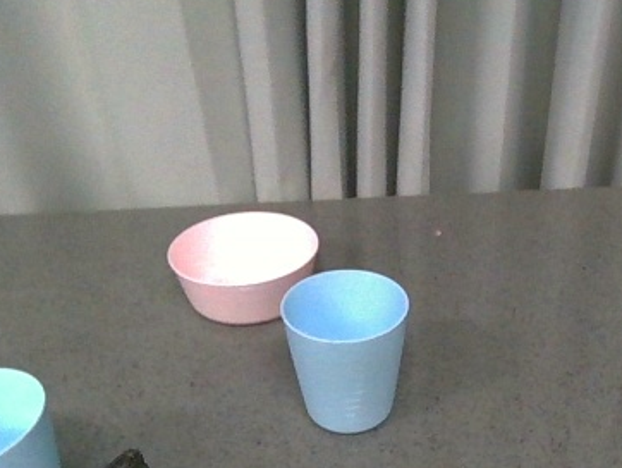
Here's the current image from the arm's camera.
Input: How broad is the blue cup at (344, 317)?
Output: It measures about 2.5 inches.
Input: What does the pink bowl at (237, 262) measure across?
Output: About 4.4 inches, judging by the image.
Input: Longest side of the blue cup at (344, 317) — how long?
Output: Maybe 4.0 inches.
